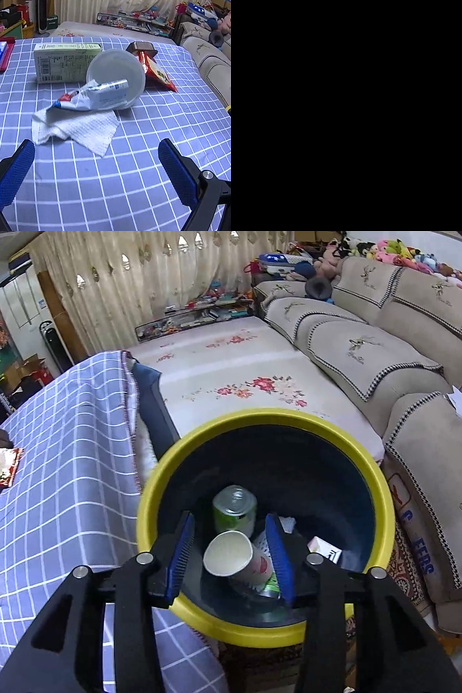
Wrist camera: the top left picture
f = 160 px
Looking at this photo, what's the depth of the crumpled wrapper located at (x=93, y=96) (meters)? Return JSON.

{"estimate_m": 0.219}

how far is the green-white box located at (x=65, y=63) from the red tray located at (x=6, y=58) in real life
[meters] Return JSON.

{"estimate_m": 0.177}

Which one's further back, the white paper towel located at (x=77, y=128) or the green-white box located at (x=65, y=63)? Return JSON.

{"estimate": "green-white box"}

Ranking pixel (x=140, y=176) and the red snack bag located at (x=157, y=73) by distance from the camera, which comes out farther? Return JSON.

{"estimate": "red snack bag located at (x=157, y=73)"}

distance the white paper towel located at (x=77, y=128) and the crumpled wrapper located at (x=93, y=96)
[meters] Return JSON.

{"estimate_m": 0.049}

